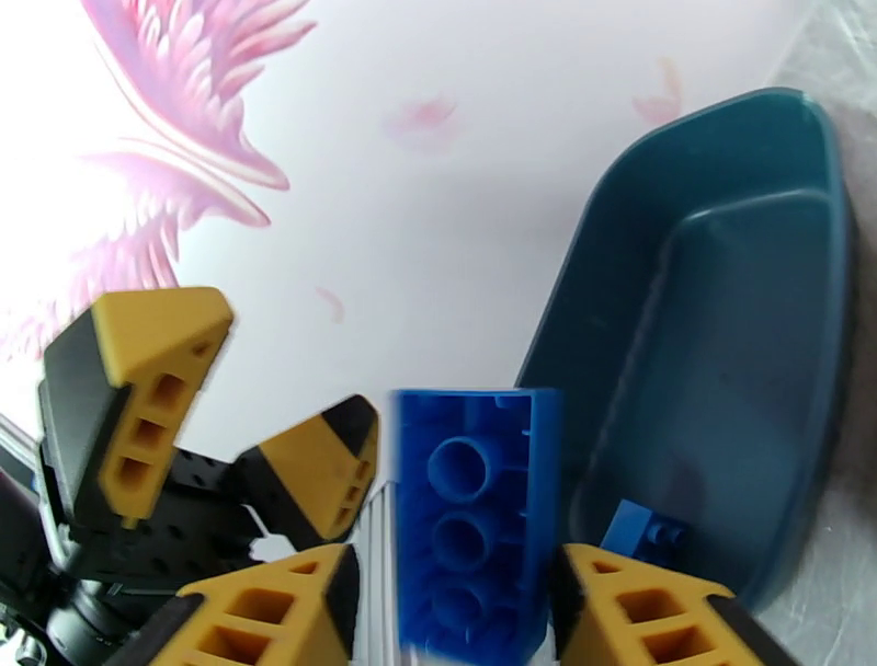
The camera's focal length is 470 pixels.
How much should the hand move in the plane at right angles to the fingers to point right at the blue lego? Answer in a sentence. Answer: Slide 2 millimeters right and 13 millimeters up.
Where does the dark teal dish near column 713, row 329 sit laterally compared with the fingertips? Tell me briefly. Answer: Probably 134 millimeters right.
Teleop check — nudging the hand 90 millimeters forward, would it still be short of the dark teal dish? Write 1 for yes and 0 for no. Answer: 1
